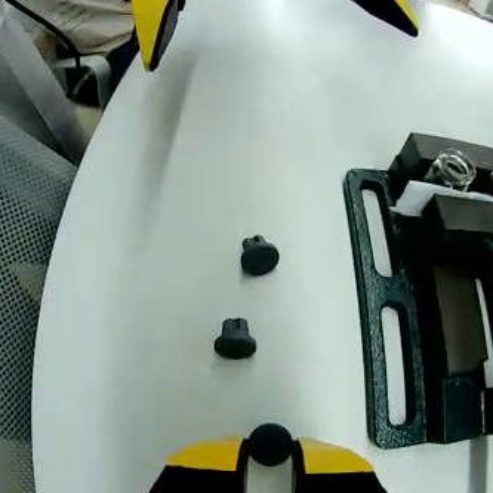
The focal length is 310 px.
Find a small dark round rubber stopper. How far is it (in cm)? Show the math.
Position in the image: (261, 255)
Opposite edges: (257, 276), (263, 236)
Size in the image = √((263 − 257)² + (276 − 236)²) = 40 px
True size ≈ 2.0 cm
Depth = focal length × true size / size in the image = 310 × 2.0 / 40 = 15.5 cm
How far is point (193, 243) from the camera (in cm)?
16.6
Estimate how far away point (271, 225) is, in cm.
16.7
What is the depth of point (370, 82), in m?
0.21
